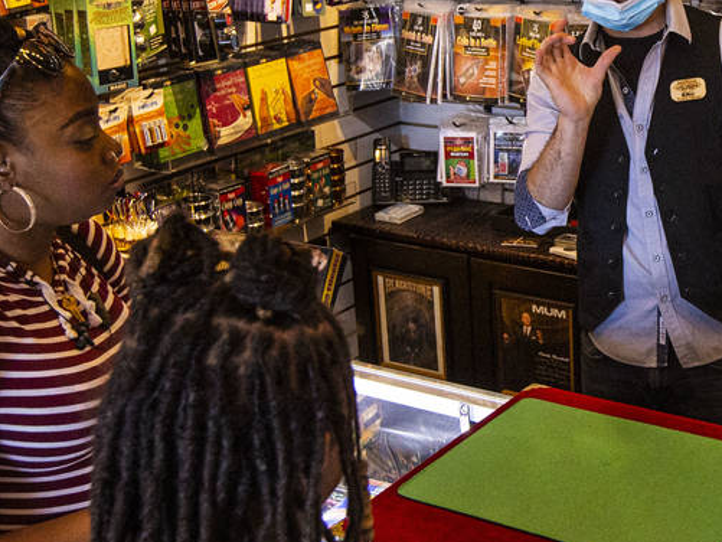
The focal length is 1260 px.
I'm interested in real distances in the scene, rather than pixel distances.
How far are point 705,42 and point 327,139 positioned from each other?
2.26 metres

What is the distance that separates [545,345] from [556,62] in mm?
1888

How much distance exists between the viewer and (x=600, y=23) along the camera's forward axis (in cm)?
289

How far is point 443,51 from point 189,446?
11.7 ft

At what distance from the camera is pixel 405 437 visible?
7.75 ft

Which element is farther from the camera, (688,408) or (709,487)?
(688,408)

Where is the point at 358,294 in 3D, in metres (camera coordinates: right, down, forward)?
(-0.01, 0.09, 4.91)

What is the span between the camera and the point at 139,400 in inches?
43.8

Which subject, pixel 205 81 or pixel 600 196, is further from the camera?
pixel 205 81

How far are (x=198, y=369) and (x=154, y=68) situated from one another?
2984 mm

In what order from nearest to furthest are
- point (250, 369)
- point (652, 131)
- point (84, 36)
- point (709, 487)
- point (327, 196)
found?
point (250, 369)
point (709, 487)
point (652, 131)
point (84, 36)
point (327, 196)

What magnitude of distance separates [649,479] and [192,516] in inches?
39.9

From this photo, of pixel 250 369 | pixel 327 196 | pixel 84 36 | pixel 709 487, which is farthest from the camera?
pixel 327 196

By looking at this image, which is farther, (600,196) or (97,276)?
(600,196)

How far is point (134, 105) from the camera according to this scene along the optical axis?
3.79 m

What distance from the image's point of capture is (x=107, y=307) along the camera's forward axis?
6.24 feet

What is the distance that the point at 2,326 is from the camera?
1664mm

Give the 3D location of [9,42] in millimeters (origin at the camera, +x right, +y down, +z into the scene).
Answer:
(-495, -324, 1843)

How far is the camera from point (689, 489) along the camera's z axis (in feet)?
6.09

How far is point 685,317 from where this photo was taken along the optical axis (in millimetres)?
2755

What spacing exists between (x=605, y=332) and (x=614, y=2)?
745 millimetres

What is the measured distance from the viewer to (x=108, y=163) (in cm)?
189

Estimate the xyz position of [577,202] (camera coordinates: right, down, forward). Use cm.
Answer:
(51, -16, 297)
